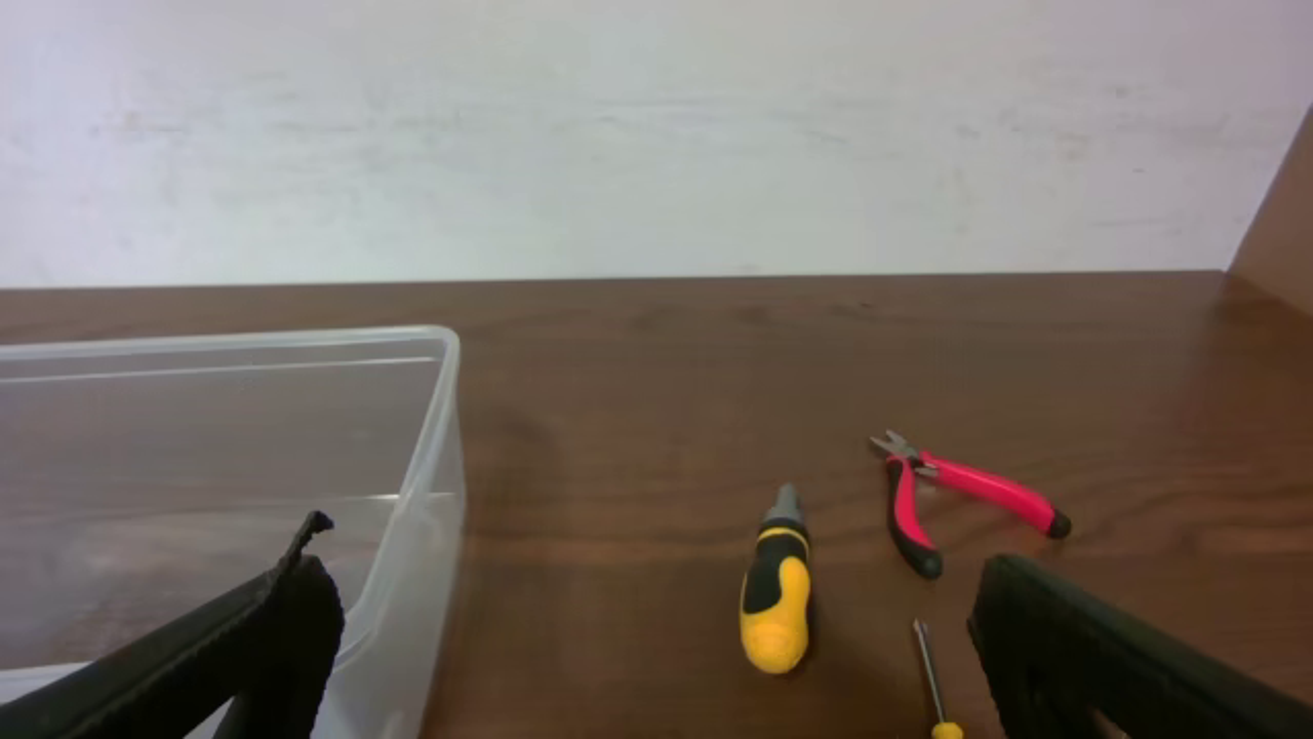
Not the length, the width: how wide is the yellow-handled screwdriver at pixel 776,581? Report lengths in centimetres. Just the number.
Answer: 2.6
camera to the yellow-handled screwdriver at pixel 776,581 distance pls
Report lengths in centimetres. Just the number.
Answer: 27.3
